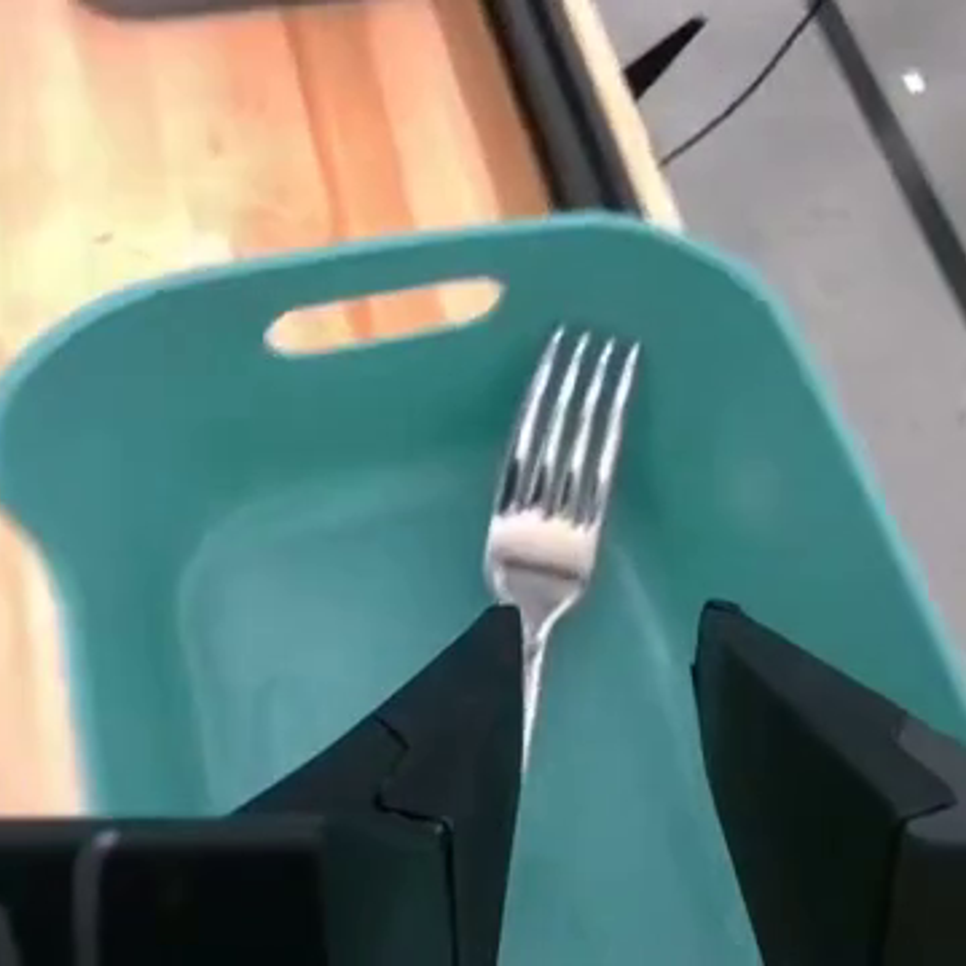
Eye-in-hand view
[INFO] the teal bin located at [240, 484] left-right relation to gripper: left
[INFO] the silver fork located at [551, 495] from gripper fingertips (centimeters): 9.4
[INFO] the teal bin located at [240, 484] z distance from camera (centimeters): 20.3
